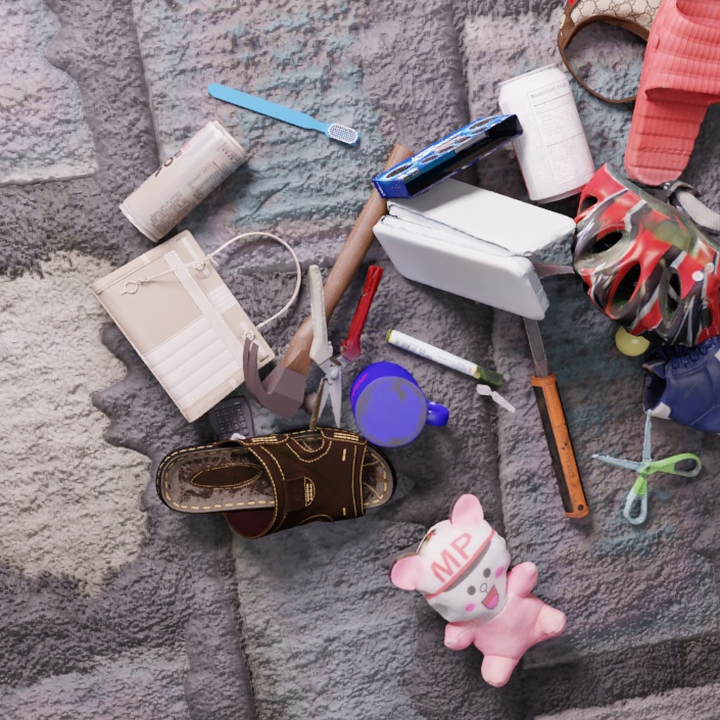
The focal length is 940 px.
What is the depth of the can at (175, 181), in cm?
98.3
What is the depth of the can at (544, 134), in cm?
102.3
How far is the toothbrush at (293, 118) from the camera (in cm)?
100.5
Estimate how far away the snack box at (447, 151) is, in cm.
99.1
